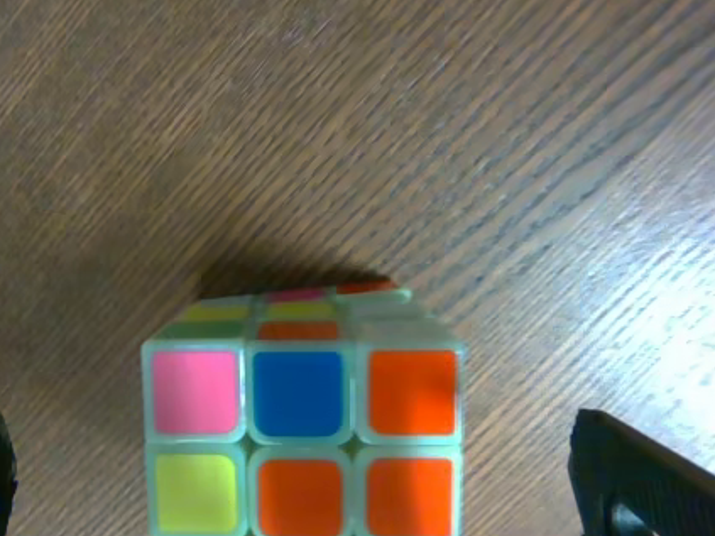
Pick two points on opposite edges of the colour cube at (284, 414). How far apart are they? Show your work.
Real size ≈ 5.5 cm
Endpoints: (144, 415), (462, 413)
Size in the image = sqrt((462 - 144)^2 + (415 - 413)^2) = 318 px
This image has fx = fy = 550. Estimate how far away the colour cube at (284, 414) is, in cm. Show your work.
Depth = focal length * real size / size in the image = 550 * 5.5 / 318 = 9.5 cm
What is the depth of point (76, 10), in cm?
15.0
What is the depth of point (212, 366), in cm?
9.5
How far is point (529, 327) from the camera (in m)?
0.148
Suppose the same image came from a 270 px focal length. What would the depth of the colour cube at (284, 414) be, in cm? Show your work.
Depth = focal length * real size / size in the image = 270 * 5.5 / 318 = 4.7 cm
